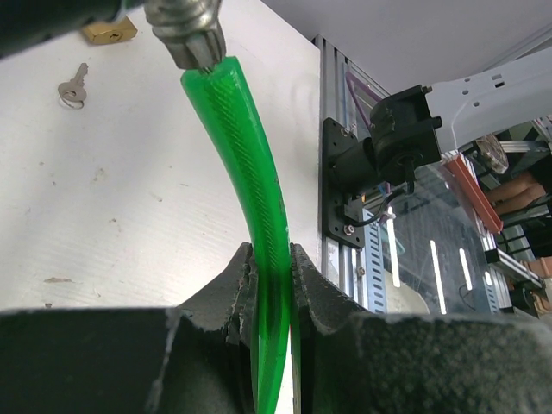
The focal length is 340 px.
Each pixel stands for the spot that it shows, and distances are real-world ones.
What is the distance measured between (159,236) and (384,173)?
0.26m

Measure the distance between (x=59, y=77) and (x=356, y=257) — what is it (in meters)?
0.36

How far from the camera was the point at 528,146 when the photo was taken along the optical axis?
262.3 cm

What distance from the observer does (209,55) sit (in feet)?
0.22

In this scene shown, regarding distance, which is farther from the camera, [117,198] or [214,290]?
[117,198]

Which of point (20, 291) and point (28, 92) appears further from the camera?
point (28, 92)

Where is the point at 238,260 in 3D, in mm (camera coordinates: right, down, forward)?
(-13, 18, 118)

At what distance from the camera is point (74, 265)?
230mm

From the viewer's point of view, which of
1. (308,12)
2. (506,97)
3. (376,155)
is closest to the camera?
(506,97)

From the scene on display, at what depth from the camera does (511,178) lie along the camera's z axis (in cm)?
284.2

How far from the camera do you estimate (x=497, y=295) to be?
68.3 cm

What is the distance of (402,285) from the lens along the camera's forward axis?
1.566ft

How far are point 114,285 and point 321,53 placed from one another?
52.2cm

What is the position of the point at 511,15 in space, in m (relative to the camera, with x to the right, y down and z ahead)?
(0.403, -0.333, 0.574)

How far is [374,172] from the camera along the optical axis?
0.41m

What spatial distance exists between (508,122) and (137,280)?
0.38 meters

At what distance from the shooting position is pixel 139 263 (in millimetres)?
258

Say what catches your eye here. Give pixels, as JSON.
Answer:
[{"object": "cable", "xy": [250, 172]}]
